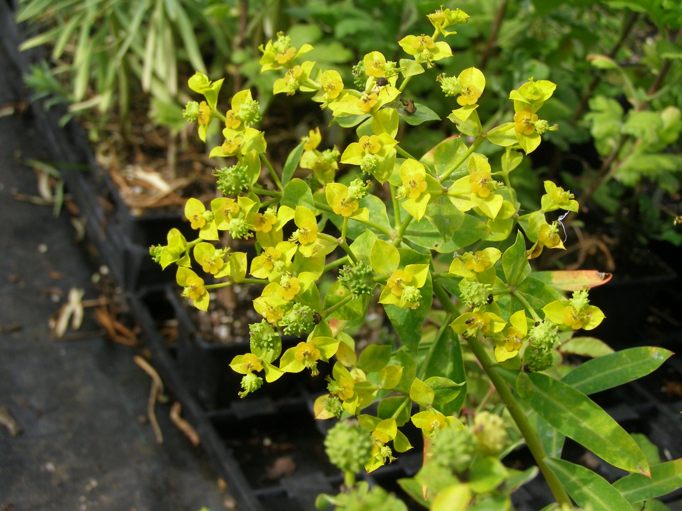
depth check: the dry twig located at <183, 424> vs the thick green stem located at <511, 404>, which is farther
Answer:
My answer is the dry twig.
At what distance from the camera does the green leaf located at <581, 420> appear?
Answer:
I'd estimate 34.5 cm.
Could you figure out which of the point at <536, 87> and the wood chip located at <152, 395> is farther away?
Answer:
The wood chip located at <152, 395> is deeper.
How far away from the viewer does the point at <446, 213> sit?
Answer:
Close to 32.8 cm.
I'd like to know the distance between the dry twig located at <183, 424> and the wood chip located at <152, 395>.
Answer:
The distance is about 3.6 cm.
